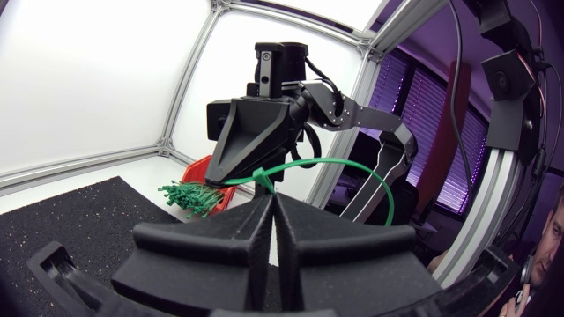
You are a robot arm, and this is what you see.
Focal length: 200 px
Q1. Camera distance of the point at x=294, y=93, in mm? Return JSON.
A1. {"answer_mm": 232}

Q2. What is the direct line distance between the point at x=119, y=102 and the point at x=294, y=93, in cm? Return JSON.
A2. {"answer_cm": 62.5}

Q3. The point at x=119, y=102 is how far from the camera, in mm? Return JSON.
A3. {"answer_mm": 520}

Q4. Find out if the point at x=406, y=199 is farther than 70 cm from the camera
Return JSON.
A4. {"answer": true}

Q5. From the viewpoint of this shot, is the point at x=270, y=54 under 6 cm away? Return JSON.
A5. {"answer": false}

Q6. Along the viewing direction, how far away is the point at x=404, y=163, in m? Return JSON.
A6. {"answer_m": 0.369}

